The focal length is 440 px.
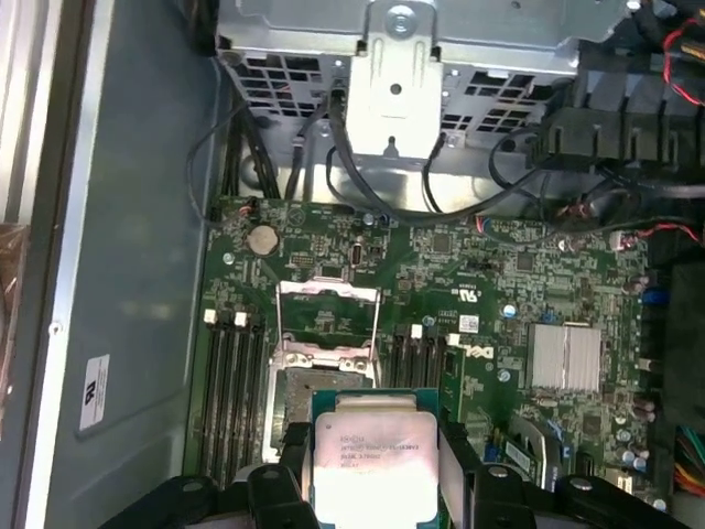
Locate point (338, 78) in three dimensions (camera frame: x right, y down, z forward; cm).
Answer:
(-0.6, -11.0, 25.2)

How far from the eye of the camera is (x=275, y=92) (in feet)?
0.914

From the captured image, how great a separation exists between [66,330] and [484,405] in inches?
9.71

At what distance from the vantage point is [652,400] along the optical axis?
284 millimetres

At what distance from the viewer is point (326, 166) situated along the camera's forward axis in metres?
0.314

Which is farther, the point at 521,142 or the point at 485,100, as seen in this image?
the point at 521,142

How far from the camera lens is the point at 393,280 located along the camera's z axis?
30.1 centimetres

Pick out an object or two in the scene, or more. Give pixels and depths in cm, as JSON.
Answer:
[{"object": "ribbed silver heatsink", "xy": [565, 358], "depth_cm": 28.5}, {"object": "round coin battery", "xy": [261, 237], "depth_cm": 29.9}, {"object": "cpu cover", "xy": [326, 289], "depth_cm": 30.0}, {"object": "green motherboard", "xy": [496, 276], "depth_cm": 30.0}]

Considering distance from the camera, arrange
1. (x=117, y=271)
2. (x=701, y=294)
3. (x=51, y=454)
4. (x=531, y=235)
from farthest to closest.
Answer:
(x=531, y=235) > (x=701, y=294) > (x=117, y=271) > (x=51, y=454)

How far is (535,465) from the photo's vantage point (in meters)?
0.225

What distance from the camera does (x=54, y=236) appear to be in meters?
0.155

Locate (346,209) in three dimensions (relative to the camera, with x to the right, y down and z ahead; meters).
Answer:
(-0.002, -0.041, 0.305)

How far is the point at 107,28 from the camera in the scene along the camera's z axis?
160 mm

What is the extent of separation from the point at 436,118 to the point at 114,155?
15.3 centimetres

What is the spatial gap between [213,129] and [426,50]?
0.142 m

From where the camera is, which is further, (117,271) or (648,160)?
(648,160)

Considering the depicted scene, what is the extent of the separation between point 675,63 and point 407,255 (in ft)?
0.586

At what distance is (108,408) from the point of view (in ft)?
0.661
